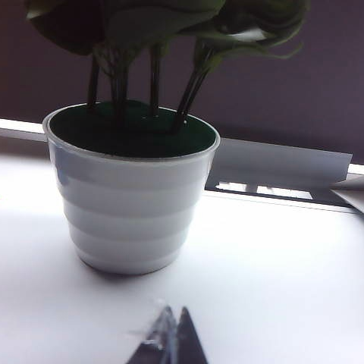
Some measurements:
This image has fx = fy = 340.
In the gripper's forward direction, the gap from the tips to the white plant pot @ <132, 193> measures 18 cm.
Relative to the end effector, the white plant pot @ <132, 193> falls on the left.
